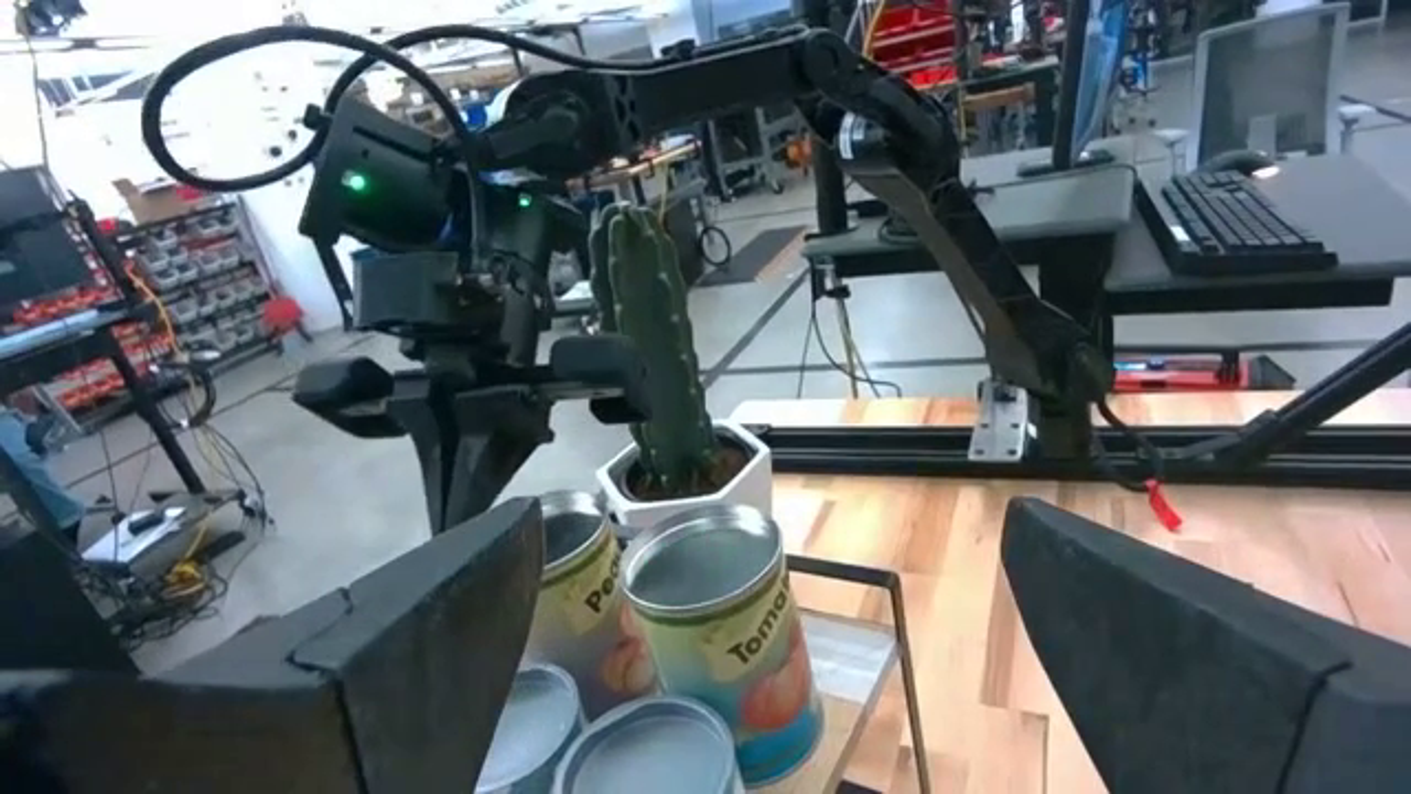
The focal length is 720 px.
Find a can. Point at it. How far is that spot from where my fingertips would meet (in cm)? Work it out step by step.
Where the fingertips would meet: at (778, 528), depth ≈ 11.0 cm
Can: at (708, 574), depth ≈ 27.6 cm
Ahead = object depth − fingertip depth = 27.6 − 11.0 = 16.6 cm
Right of the fingertips ≈ -1.1 cm
Down from the fingertips ≈ 4.7 cm
Total distance = √(ahead² + right² + down²) = √(16.6² + (-1.1)² + 4.7²) = 17.3 cm
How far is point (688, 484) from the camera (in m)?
0.566
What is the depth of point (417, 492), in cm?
302.4
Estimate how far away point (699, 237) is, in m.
5.201
